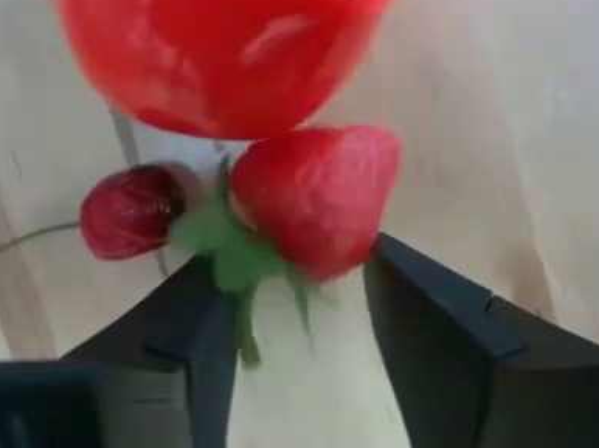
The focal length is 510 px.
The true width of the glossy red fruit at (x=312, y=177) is 29 mm.
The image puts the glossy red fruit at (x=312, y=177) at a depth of 92 mm.
